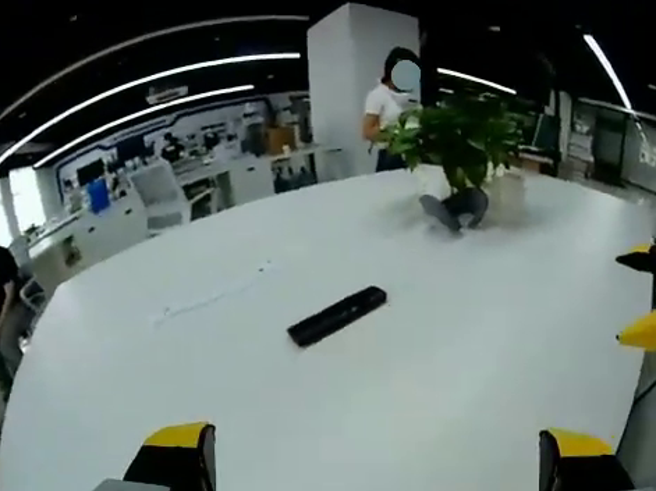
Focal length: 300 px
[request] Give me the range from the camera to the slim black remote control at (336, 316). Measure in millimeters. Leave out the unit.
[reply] 381
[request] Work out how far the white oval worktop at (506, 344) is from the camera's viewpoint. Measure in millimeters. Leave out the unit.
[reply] 293
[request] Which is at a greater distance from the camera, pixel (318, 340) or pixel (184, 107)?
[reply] pixel (184, 107)
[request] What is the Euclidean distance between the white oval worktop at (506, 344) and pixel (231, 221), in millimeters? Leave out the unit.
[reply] 815
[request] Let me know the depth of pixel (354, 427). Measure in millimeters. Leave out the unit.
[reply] 236
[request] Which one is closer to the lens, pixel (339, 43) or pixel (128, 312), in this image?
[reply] pixel (128, 312)
